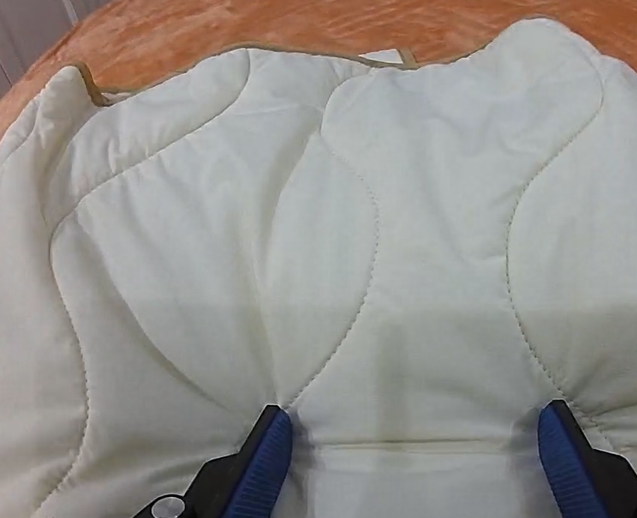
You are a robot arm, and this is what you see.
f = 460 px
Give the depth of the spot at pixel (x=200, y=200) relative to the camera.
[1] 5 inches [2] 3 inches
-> [1]
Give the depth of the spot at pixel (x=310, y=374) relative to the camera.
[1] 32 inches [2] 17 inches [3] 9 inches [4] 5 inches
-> [4]
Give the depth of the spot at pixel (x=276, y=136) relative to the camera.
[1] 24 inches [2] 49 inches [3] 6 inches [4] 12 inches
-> [3]
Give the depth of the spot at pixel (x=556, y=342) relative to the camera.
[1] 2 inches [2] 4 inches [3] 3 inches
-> [2]
